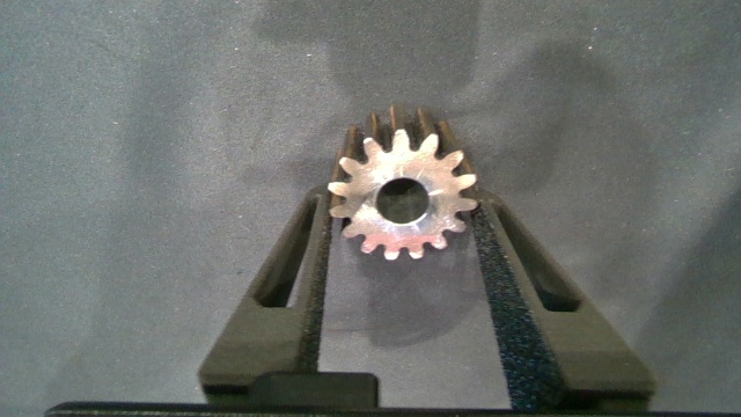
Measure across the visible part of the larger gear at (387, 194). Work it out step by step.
Actual size ≈ 3.3 cm
Edge pixels: (341, 196), (459, 191)
Size in pixels = √((459 − 341)² + (196 − 191)²) = 118 px
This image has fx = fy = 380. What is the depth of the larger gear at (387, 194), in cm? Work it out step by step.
Depth = focal length × actual size / size in pixels = 380 × 3.3 / 118 = 10.6 cm
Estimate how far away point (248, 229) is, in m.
0.14
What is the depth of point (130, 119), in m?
0.12
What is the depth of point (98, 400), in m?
0.19
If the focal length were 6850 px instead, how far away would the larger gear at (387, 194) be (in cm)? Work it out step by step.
Depth = focal length × actual size / size in pixels = 6850 × 3.3 / 118 = 191.6 cm
